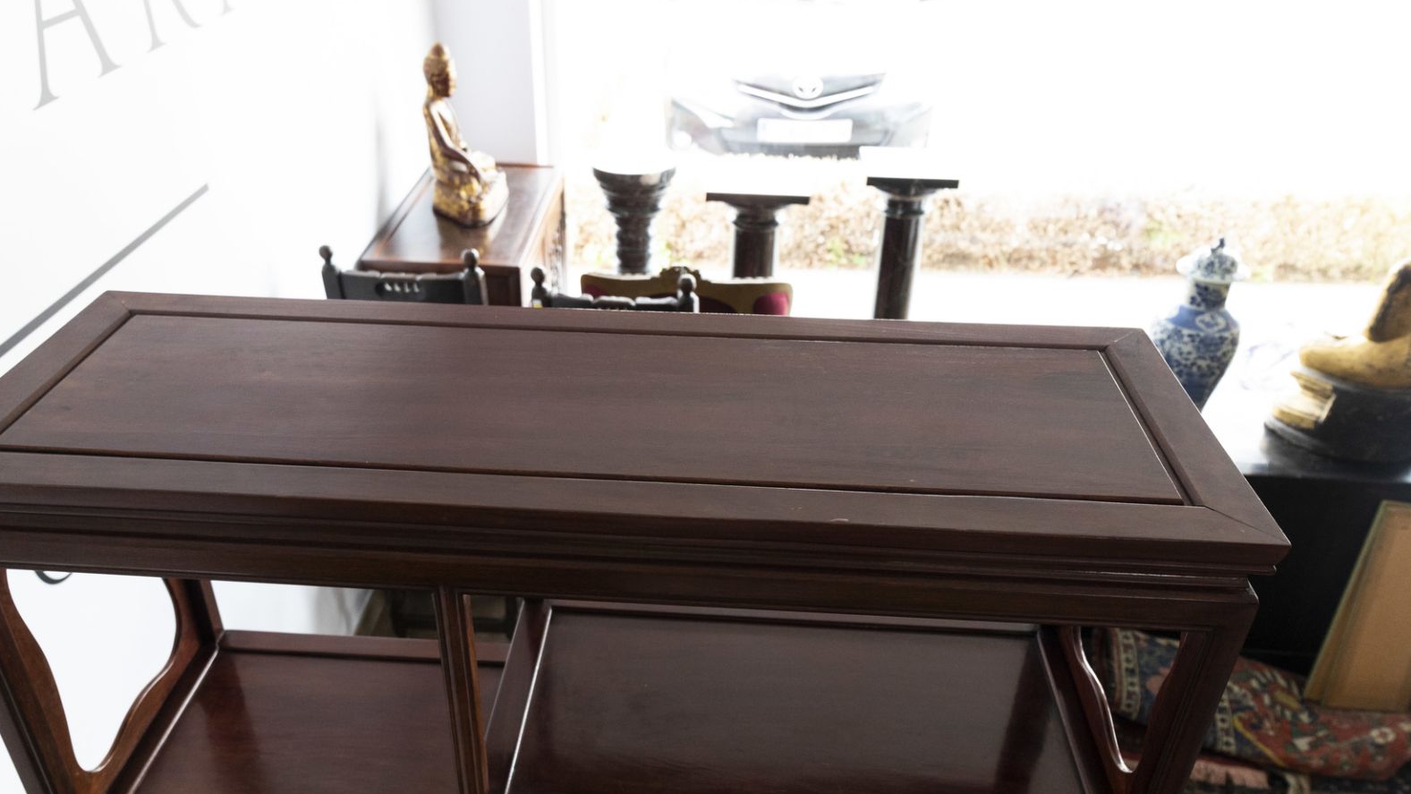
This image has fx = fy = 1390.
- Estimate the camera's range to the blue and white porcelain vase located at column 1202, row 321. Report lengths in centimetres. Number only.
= 236.7
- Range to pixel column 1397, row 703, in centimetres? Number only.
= 241.7
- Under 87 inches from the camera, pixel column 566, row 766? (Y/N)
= Y.
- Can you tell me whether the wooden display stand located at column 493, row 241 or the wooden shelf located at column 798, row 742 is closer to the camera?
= wooden shelf
